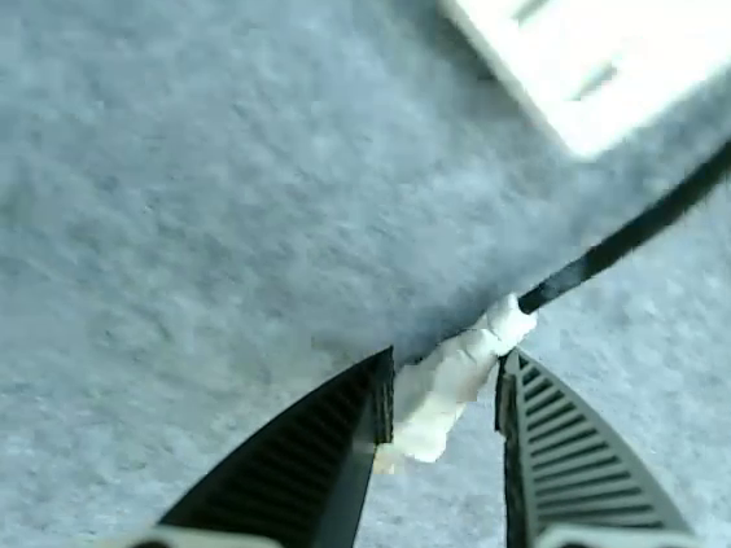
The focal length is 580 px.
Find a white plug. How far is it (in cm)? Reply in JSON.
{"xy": [434, 403], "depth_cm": 13.4}
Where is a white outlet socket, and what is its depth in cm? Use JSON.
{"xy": [609, 42], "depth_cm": 7.6}
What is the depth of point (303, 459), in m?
0.096
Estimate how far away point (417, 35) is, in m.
0.094
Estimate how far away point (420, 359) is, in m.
0.136
